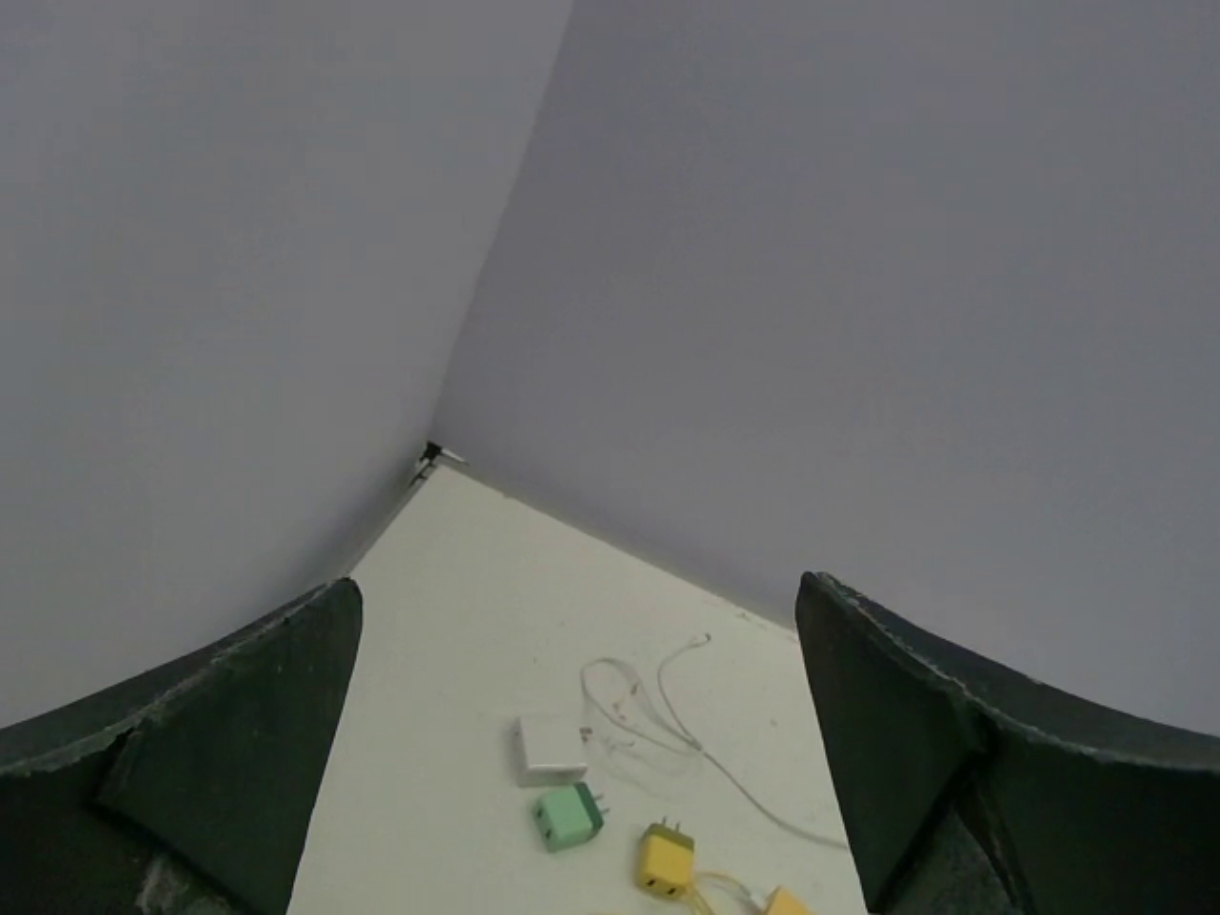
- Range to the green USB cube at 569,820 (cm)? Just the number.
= 59
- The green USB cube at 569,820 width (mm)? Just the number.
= 50
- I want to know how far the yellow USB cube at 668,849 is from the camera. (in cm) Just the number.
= 60
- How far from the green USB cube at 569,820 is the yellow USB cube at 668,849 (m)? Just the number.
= 0.09
